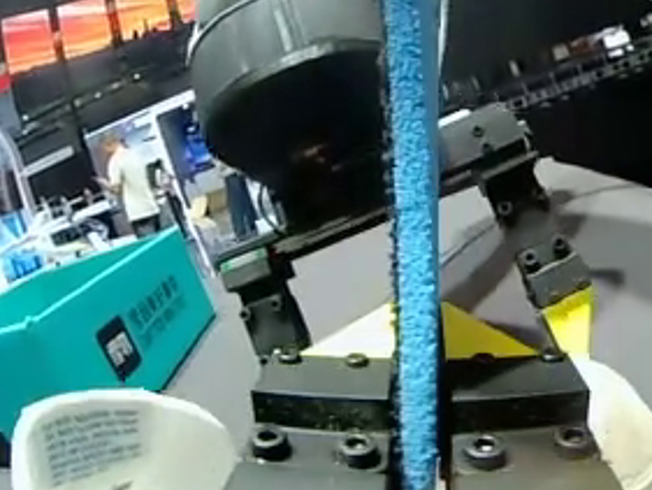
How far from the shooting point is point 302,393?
83 millimetres

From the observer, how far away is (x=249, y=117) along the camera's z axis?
133 mm

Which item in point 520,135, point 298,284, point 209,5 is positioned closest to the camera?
point 520,135

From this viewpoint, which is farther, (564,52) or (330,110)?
(564,52)

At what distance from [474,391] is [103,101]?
6.378 m

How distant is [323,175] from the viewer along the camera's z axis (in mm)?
175

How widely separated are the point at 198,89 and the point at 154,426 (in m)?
0.096

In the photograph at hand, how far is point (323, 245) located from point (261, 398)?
0.131 metres

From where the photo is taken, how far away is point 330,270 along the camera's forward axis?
76.0cm

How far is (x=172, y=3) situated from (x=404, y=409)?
21.288 ft

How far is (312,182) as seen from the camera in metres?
0.180

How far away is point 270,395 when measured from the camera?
3.29 inches

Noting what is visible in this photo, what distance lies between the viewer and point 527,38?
2086 mm

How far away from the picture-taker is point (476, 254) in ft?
1.877

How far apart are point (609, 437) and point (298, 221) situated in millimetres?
138

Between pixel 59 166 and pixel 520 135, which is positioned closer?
pixel 520 135

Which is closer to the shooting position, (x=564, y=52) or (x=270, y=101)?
(x=270, y=101)

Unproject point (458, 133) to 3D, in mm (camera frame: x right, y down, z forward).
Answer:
(47, -40, 169)

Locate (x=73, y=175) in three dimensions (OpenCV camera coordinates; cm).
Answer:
(-312.9, -64.3, 542.3)

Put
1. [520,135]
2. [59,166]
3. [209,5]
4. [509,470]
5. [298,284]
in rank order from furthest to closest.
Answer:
[59,166] > [298,284] > [209,5] > [520,135] > [509,470]

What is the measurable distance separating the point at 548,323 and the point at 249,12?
0.140m

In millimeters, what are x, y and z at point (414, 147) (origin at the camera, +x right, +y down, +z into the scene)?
(12, -14, 67)

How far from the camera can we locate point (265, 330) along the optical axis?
0.196 metres
